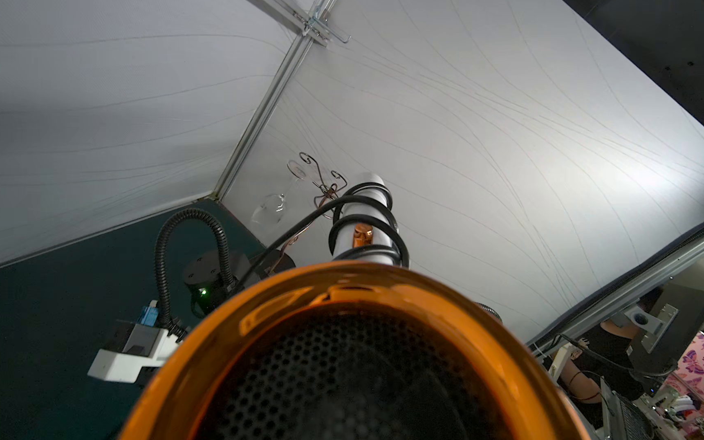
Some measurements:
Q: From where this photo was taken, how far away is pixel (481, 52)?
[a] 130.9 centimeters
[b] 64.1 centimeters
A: [b]
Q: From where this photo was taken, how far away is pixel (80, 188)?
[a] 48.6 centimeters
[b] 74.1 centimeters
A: [a]
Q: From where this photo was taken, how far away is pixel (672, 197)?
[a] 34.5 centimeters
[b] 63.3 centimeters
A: [b]
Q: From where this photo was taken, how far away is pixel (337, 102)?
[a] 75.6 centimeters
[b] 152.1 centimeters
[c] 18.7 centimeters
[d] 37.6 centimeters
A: [a]
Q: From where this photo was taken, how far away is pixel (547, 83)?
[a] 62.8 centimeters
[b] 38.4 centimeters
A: [a]
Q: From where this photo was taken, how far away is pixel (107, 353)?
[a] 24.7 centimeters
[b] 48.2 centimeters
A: [a]
